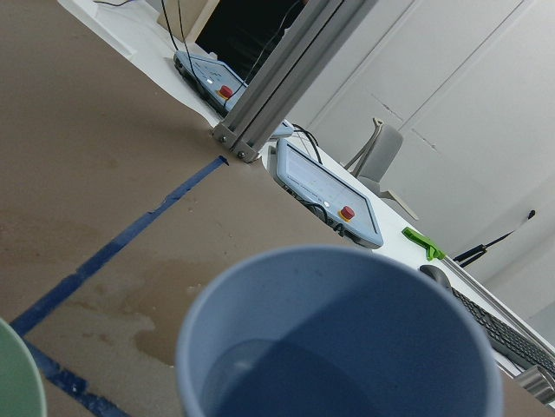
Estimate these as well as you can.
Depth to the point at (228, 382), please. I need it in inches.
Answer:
approximately 6.7 inches
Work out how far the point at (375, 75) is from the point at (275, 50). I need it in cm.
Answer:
approximately 197.2 centimetres
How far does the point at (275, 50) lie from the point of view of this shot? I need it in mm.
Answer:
approximately 480 millimetres
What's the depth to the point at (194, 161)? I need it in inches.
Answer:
approximately 18.7 inches
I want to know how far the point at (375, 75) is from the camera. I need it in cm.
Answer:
approximately 228.5 centimetres
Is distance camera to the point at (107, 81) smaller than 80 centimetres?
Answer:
yep
